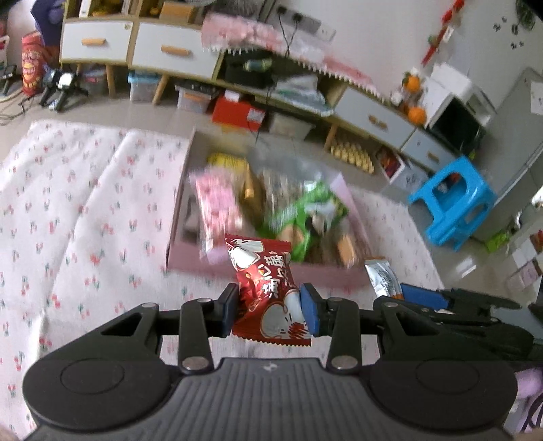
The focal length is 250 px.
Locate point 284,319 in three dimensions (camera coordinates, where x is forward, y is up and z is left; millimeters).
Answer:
(136, -50, -8)

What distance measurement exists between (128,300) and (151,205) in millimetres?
119

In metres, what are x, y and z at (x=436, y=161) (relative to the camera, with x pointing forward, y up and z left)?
(1.263, 0.422, -1.031)

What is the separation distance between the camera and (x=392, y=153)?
1373mm

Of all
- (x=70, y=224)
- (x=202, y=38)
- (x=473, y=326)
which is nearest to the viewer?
(x=473, y=326)

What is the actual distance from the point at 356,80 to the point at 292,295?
1.114 m

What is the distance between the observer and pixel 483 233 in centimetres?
154.0

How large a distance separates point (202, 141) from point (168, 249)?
18.7 centimetres

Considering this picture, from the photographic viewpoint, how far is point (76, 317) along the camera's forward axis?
0.168 m

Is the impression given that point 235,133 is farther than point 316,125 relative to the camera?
No

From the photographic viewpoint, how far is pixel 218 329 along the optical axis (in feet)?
0.319

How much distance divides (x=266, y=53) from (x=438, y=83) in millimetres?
940

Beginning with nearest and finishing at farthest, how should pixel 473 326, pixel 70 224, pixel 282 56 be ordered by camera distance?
pixel 473 326 → pixel 70 224 → pixel 282 56

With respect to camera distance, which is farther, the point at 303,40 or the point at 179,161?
the point at 303,40

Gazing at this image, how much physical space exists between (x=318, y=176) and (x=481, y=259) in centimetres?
192.1

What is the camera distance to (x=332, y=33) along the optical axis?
0.946 meters

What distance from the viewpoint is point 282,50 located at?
2.661 feet

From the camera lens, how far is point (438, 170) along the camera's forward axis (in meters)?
1.307

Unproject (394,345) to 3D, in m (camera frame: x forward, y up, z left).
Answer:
(0.063, -0.035, -0.038)

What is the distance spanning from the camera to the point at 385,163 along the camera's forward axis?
142.5cm

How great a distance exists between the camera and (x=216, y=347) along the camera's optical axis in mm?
210

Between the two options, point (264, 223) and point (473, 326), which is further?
point (264, 223)

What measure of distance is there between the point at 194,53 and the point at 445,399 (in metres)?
1.097
